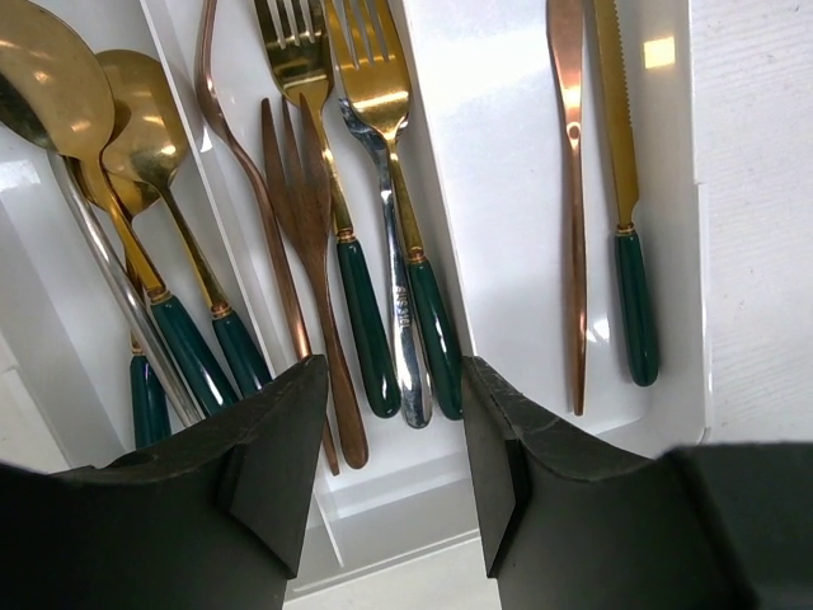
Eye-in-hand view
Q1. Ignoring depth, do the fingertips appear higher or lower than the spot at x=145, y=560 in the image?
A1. In the image, the fingertips appear higher than the spot at x=145, y=560.

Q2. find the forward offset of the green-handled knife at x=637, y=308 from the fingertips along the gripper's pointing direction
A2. Roughly 2.7 inches.

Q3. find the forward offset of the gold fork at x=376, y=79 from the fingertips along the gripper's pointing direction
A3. Roughly 3.8 inches.

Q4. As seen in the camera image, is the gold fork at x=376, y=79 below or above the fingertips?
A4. In the camera image, the gold fork at x=376, y=79 is above the fingertips.

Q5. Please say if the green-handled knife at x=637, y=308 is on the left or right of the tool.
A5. The answer is right.

